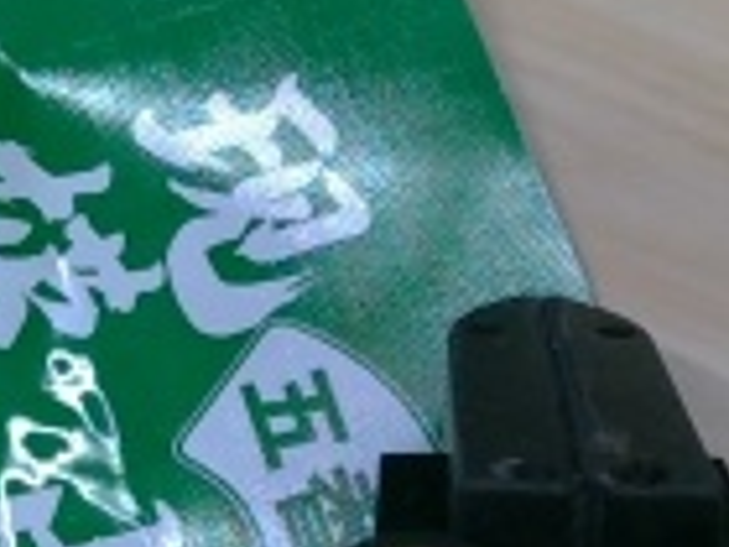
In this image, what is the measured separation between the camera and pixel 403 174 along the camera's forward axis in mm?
110

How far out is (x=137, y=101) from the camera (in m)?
0.115

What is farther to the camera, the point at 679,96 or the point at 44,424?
the point at 679,96

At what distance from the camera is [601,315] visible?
0.095 metres

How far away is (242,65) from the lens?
119 millimetres

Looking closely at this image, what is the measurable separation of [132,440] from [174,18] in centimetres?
4.9

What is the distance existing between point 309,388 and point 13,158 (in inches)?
1.49

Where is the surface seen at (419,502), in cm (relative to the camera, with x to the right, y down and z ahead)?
(0.4, 1.7, 8.4)

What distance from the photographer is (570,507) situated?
0.073 meters

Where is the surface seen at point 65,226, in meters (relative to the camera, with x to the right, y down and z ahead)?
(-0.028, -0.004, 0.106)

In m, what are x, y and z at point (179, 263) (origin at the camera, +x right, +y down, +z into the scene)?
(-0.017, -0.001, 0.104)

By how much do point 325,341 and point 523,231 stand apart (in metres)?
0.029

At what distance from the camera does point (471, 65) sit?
5.30 inches

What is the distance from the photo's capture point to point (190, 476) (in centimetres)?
9.5

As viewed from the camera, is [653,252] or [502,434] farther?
[653,252]

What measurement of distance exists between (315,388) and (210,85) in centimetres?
3.6

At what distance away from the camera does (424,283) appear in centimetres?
10.4

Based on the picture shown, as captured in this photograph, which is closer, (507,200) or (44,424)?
(44,424)

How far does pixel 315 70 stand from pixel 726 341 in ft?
0.172

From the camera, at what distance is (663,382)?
85mm
